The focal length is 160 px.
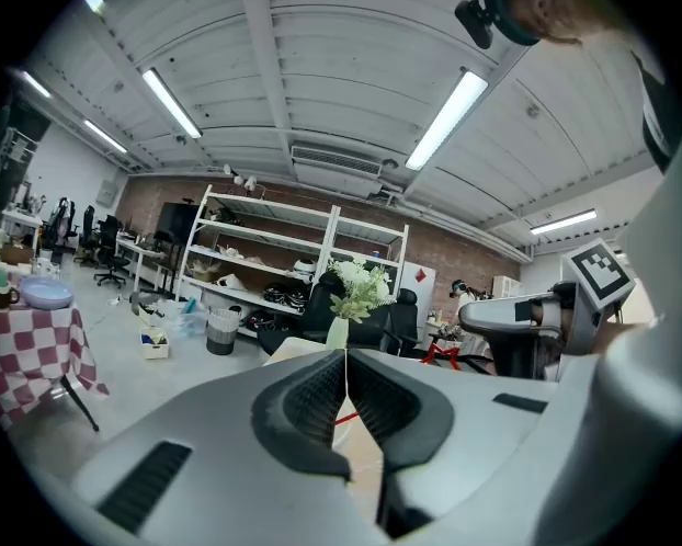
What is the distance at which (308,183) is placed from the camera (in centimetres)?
254.6

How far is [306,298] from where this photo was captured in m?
1.993

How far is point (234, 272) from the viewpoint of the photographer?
2.372m

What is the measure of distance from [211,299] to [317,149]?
2786mm

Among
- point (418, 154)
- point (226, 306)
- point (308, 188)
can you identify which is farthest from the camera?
point (308, 188)

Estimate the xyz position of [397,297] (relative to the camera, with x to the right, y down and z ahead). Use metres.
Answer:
(0.685, 0.302, 1.937)

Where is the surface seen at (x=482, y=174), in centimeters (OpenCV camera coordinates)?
(196.4, -135.6, 164.6)

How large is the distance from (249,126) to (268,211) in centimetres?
131.7

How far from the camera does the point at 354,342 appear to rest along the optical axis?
1632 millimetres

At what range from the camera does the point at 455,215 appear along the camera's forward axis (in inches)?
111.52

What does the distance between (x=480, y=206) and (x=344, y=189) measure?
2.441 m

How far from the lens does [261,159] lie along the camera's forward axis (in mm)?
2463

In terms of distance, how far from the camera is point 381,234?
7.429ft

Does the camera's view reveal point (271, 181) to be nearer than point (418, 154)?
No

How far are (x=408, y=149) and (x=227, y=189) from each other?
3008mm

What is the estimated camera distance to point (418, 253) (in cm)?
277.2

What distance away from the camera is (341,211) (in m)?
2.714

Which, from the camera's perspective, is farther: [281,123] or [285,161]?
[285,161]

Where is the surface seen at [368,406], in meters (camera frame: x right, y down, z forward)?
(0.018, 0.086, 0.089)

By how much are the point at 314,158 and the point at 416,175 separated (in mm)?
1458

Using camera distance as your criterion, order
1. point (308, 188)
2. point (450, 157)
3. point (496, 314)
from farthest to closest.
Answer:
point (308, 188) > point (450, 157) > point (496, 314)

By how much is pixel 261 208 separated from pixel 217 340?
1823mm
